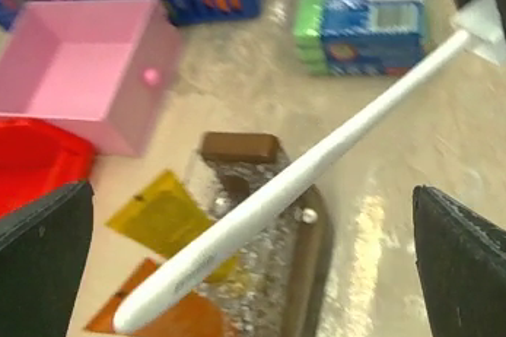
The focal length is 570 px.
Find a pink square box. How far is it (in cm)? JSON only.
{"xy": [85, 64], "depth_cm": 65.6}
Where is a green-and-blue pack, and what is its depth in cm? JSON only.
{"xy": [368, 21], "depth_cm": 50.4}
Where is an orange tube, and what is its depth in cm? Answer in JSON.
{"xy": [178, 326], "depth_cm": 32.1}
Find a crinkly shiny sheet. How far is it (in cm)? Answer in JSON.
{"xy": [245, 263], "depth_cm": 37.8}
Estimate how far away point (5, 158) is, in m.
0.578
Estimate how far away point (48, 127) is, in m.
0.530
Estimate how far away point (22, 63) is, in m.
0.630
